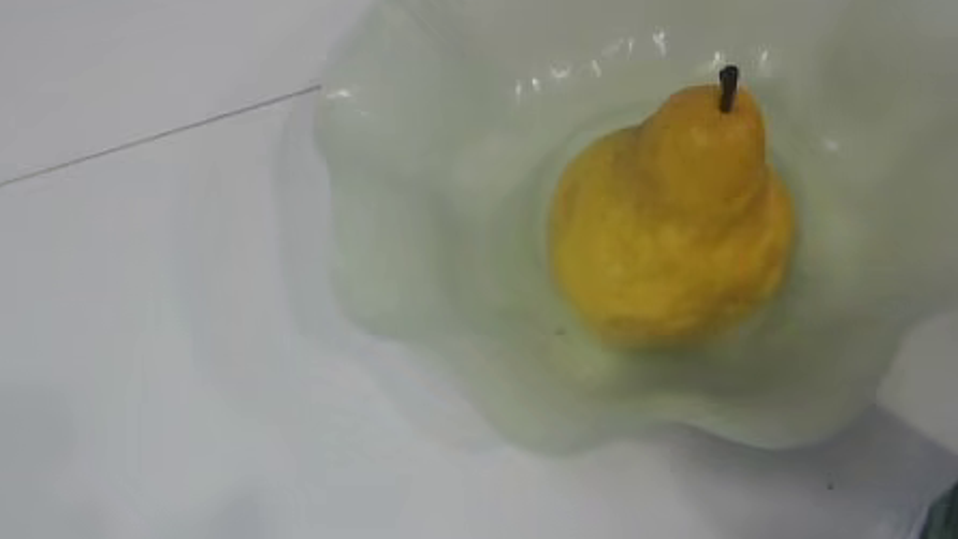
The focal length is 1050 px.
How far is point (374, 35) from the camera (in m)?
0.360
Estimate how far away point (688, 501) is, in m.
0.337
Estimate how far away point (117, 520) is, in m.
0.368
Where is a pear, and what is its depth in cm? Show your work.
Location: (675, 222)
Edge pixels: (554, 272), (780, 178)
Apparent size = sqrt((780 - 554)**2 + (272 - 178)**2) = 245 px
Physical size ~ 7.2 cm
Depth = focal length * physical size / apparent size = 1050 * 7.2 / 245 = 30.9 cm
